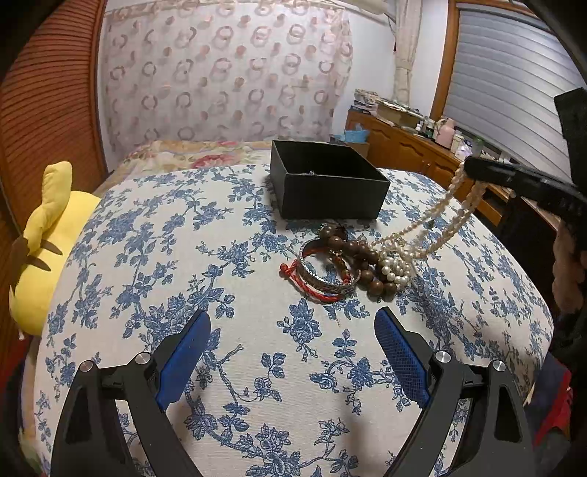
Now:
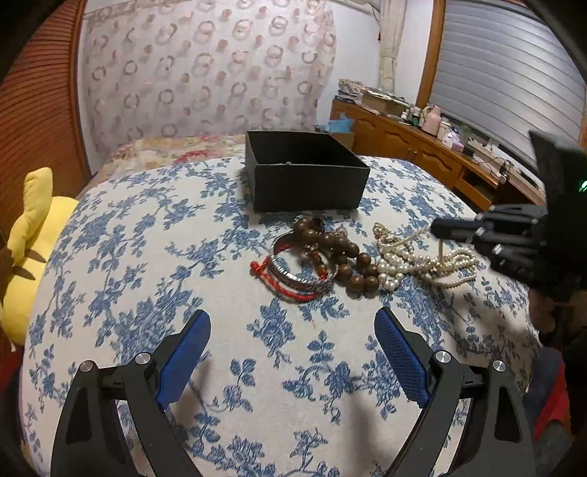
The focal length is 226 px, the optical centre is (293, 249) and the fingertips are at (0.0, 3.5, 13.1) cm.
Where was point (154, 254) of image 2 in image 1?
[184, 252]
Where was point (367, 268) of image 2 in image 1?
[386, 274]
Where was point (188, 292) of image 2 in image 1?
[220, 290]
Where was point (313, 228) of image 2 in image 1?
[338, 235]
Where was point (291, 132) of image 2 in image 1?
[314, 143]
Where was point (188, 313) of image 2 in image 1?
[221, 309]
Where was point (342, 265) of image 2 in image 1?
[364, 270]
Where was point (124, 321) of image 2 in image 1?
[154, 314]
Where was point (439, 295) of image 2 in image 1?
[450, 302]
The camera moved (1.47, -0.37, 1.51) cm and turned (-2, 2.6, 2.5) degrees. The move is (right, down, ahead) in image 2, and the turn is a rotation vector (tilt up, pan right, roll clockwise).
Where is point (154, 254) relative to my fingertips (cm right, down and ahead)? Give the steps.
In image 1: (184, 252)
Lens distortion: too large to triangulate
Depth by eye ≈ 17.8 cm
Right of the camera ≈ -12.7 cm
Down from the camera ≈ 0.4 cm
From the fingertips = (right, down, depth) - fingertips = (-12.7, 0.4, 17.8) - (0.0, 3.5, 13.1) = (-12.7, -3.1, 4.7) cm
Between the fingers? no
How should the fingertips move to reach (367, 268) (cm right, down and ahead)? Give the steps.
In image 1: (386, 274)
Lens distortion: small
With the camera's turn undone = (386, 274) rotated by (2, -2.6, -2.5) degrees = (375, 262)
Disparity in x = 375 - 367 = 8 px, too small to triangulate
Depth by eye ≈ 18.8 cm
Right of the camera ≈ 6.4 cm
Down from the camera ≈ 1.6 cm
From the fingertips = (right, down, depth) - fingertips = (6.4, 1.6, 18.8) - (0.0, 3.5, 13.1) = (6.4, -1.9, 5.7) cm
Between the fingers? no
